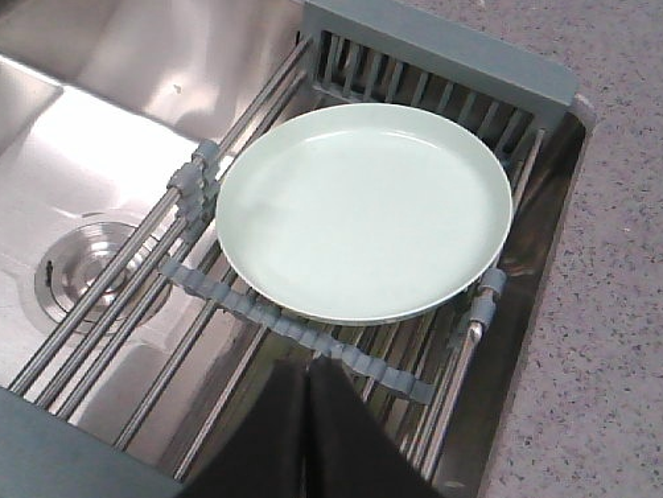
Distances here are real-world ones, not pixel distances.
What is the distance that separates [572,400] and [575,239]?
0.098 m

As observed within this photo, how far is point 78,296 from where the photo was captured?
53.3cm

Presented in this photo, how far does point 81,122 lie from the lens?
625 mm

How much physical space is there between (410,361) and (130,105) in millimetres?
393

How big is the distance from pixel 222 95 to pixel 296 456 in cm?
51.8

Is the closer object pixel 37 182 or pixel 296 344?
pixel 296 344

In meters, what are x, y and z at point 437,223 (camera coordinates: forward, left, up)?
(0.412, -0.067, 0.016)

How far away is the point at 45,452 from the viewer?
25.9cm

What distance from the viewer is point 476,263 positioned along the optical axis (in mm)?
377

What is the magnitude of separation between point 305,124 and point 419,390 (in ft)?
0.647

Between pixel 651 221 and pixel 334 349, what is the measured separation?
0.196 metres

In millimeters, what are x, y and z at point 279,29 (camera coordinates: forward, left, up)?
(496, 40, 167)

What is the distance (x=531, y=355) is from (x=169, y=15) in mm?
393

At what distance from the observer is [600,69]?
45.7cm

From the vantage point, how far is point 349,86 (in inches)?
19.35

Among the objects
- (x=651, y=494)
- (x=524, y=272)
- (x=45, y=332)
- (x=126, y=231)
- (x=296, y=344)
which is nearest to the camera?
(x=651, y=494)

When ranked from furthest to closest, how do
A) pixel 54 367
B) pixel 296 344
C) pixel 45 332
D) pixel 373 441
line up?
1. pixel 45 332
2. pixel 296 344
3. pixel 54 367
4. pixel 373 441

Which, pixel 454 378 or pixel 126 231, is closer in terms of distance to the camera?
pixel 454 378

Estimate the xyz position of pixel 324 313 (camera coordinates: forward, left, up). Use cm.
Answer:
(37.0, 0.4, -3.7)

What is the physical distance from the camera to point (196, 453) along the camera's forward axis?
34.6cm

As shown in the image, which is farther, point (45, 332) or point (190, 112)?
point (190, 112)

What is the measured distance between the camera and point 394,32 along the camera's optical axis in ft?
1.461

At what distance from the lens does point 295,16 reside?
482mm
